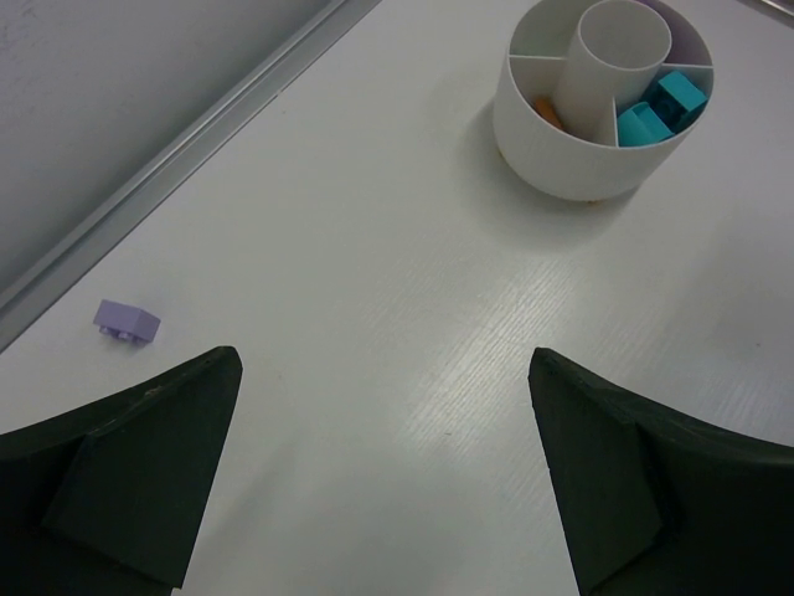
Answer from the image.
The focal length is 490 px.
How wide does the purple lego measure?
=> 0.024 m
From the camera, how far is the purple lego?
=> The depth is 0.347 m.
